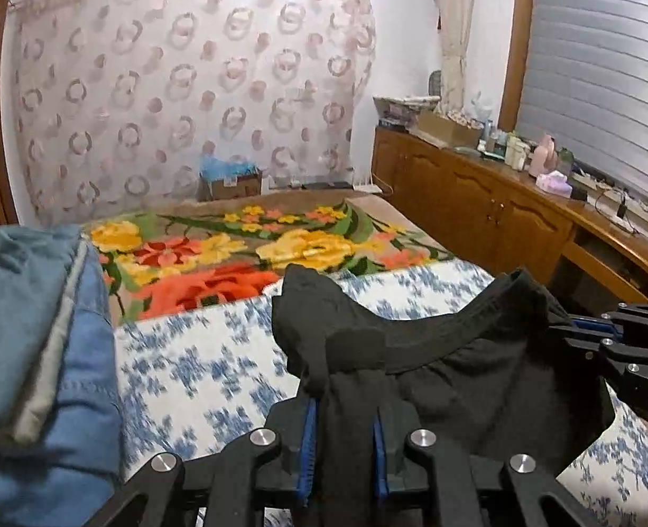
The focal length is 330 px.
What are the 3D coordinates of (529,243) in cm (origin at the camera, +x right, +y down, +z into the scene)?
(89.7, -10.8, 123.7)

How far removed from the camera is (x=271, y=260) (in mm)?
981

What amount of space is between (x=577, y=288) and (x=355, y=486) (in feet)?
5.253

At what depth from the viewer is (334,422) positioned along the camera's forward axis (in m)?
0.097

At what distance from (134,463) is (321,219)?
1124 millimetres

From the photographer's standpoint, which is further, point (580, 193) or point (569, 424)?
point (580, 193)

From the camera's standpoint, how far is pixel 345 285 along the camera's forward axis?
40.7cm

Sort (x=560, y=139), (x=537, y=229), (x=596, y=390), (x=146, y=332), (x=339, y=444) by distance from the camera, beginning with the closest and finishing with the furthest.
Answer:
(x=339, y=444)
(x=596, y=390)
(x=146, y=332)
(x=537, y=229)
(x=560, y=139)

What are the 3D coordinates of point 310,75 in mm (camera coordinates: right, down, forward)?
(-97, -1168, 1791)

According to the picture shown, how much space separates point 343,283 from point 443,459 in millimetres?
346

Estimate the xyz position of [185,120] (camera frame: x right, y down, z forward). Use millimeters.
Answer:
(-808, -845, 1657)

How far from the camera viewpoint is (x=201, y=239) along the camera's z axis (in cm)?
107.4

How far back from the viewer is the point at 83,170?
1505mm

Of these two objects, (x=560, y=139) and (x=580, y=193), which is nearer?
(x=580, y=193)

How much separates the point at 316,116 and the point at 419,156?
68.9 cm

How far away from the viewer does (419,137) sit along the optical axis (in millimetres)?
1831

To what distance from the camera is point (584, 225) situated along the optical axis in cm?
97.1

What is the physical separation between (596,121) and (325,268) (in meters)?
1.601

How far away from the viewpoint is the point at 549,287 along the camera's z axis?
3.843 feet

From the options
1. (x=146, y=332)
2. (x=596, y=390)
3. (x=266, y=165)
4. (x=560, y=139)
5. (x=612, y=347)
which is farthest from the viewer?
(x=266, y=165)

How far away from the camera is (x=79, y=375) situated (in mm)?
170

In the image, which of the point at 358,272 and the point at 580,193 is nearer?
the point at 358,272

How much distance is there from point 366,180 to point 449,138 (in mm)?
783
